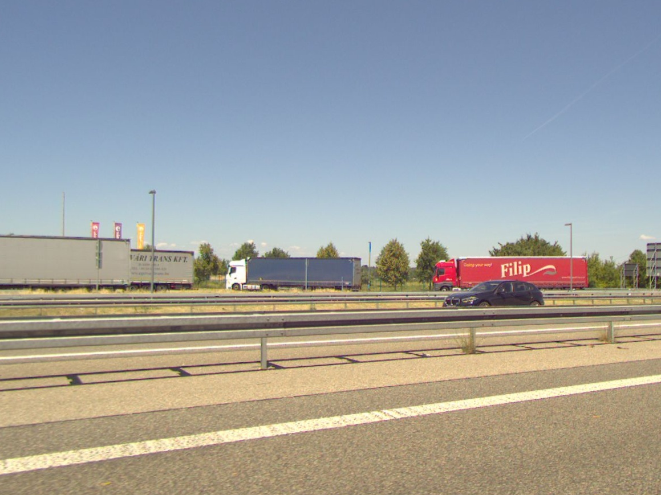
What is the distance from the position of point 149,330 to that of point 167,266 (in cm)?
4922

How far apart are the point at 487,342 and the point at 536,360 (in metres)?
2.30

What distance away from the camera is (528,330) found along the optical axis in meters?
13.0

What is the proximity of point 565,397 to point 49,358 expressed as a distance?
704 cm

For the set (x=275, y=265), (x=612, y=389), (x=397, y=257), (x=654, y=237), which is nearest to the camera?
(x=612, y=389)

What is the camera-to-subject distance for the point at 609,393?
6382mm

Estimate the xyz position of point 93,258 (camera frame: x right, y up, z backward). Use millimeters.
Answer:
(-11693, -543, -28364)

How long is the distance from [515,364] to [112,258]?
36507mm

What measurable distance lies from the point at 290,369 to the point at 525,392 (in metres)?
2.99

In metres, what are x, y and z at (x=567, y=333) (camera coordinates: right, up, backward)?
(5.40, -1.89, -12.53)

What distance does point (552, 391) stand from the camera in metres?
6.54

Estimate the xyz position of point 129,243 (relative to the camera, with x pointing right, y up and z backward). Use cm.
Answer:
(-1421, 26, -4053)

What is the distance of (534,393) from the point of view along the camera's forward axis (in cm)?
626

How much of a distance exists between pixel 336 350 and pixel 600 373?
162 inches

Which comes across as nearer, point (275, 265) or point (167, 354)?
point (167, 354)

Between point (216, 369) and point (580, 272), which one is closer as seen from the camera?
point (216, 369)

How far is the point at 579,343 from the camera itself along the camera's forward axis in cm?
1085

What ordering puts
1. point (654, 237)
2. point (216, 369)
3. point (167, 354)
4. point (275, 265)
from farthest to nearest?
point (275, 265) > point (654, 237) > point (167, 354) > point (216, 369)

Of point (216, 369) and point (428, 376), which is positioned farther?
point (216, 369)

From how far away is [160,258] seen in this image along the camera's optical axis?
177 ft

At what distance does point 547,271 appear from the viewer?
60.3 metres

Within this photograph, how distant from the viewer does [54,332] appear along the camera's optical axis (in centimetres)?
656

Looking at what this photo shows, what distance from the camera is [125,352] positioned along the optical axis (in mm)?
9196
